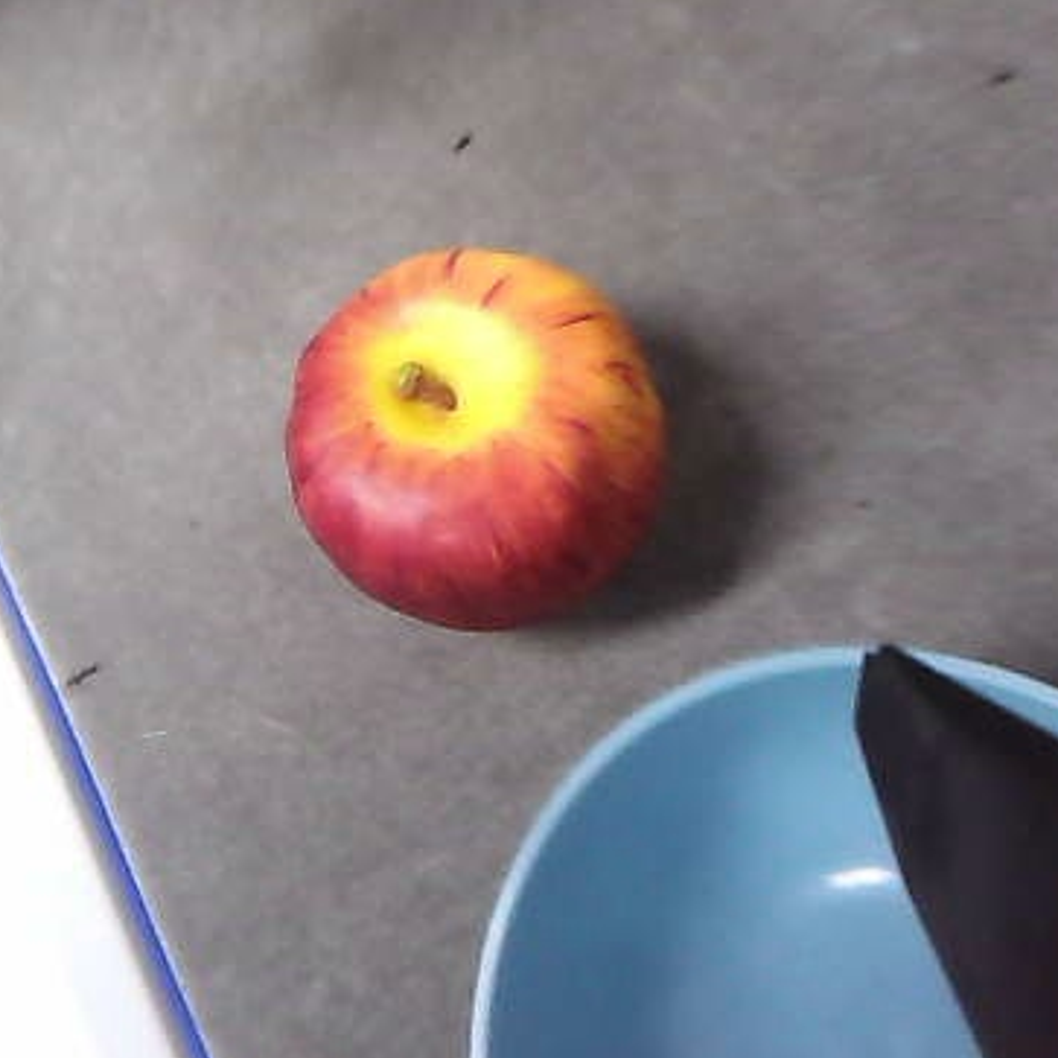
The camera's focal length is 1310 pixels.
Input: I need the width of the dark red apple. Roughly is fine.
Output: 70 millimeters.
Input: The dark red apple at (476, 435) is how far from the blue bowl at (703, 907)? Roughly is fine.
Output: 93 millimeters.
